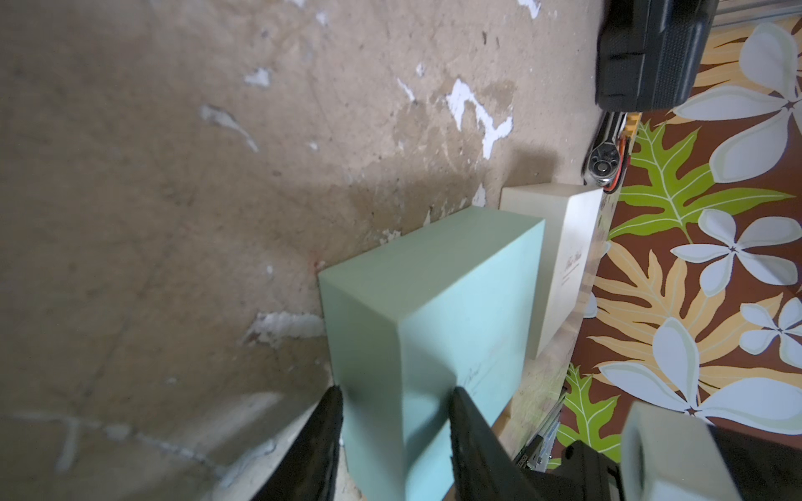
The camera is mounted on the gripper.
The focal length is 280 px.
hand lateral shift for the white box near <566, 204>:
8.6 centimeters to the right
